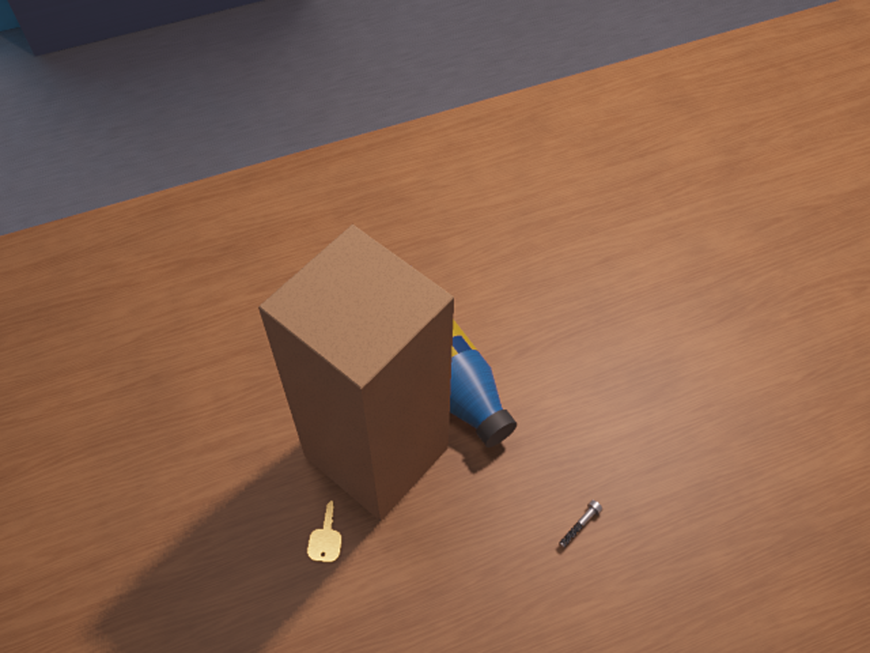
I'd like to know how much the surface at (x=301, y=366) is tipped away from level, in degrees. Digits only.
90
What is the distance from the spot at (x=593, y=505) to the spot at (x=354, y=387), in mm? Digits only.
263
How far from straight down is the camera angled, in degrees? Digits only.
31
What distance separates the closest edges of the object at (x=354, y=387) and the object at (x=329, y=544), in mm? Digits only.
12
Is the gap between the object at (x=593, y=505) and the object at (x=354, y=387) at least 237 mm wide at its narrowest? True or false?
False.
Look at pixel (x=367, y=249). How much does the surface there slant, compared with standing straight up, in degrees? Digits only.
90
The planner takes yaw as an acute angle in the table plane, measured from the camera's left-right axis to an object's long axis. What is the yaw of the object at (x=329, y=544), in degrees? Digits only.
84
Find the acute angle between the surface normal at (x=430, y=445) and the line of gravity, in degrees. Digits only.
90
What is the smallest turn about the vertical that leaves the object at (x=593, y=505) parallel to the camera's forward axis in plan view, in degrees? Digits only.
43
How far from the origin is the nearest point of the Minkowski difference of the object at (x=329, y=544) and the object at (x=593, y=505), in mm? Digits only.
161
